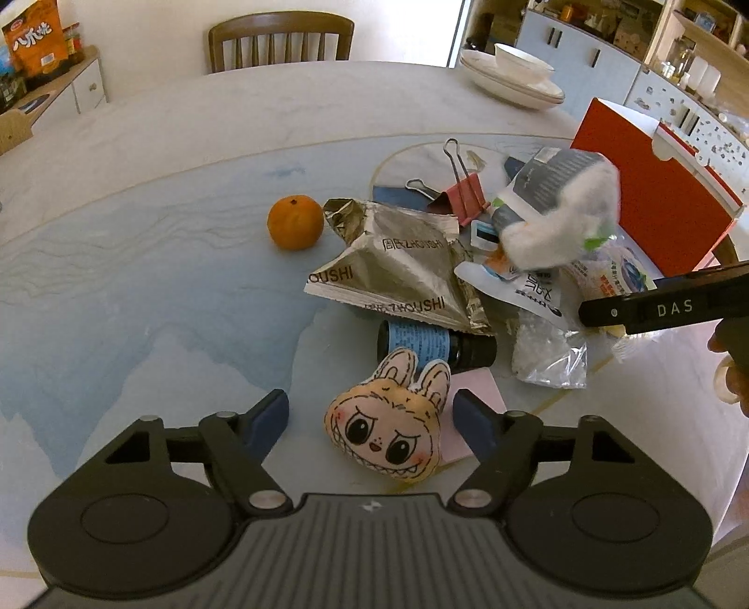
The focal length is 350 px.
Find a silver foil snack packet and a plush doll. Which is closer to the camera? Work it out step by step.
Silver foil snack packet: at (396, 265), depth ~ 17.2 cm
Plush doll: at (383, 421), depth ~ 13.9 cm
Compare the depths: 13.9 < 17.2
Closer: plush doll
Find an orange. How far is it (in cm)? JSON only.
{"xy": [295, 219], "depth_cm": 20.2}
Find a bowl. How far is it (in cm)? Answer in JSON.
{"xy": [516, 64], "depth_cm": 43.4}
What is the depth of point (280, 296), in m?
0.201
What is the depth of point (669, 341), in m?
0.229
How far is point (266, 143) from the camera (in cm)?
29.8
